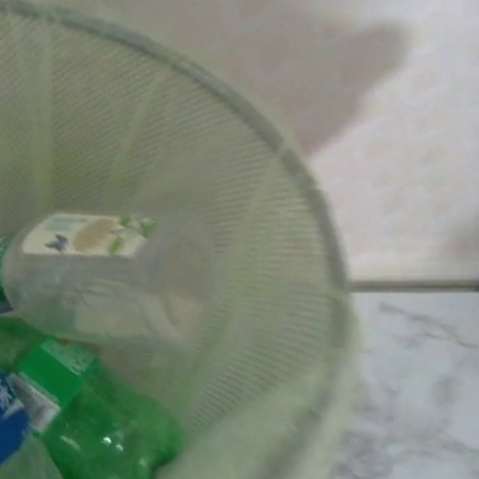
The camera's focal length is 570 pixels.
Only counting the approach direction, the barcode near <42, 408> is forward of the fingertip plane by 13.4 cm.
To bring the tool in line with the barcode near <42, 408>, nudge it left.
